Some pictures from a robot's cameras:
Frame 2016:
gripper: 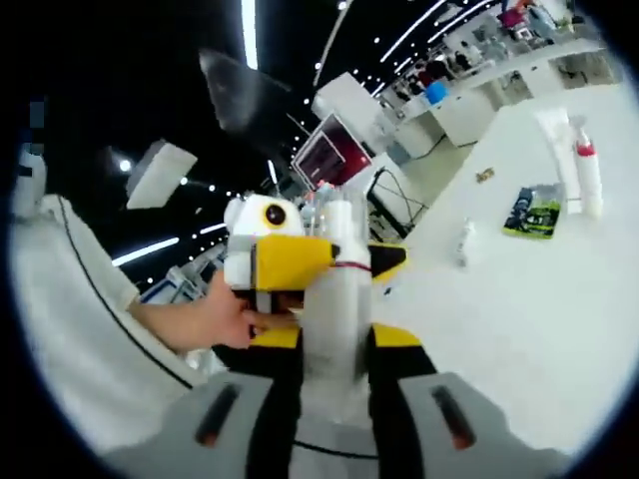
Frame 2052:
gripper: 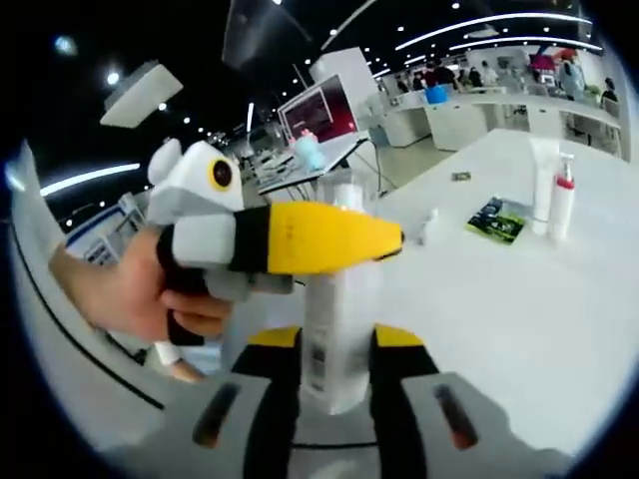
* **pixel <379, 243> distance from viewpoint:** 7.1 cm
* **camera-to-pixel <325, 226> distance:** 6.9 cm
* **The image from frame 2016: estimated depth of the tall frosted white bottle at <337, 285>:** 9.4 cm
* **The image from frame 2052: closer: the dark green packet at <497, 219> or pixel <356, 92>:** The dark green packet at <497, 219>
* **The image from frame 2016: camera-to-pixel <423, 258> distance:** 46.6 cm
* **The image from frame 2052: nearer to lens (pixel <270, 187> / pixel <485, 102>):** Pixel <270, 187>
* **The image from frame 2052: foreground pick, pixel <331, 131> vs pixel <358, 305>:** Pixel <358, 305>
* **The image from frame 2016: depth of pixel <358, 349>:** 8.8 cm
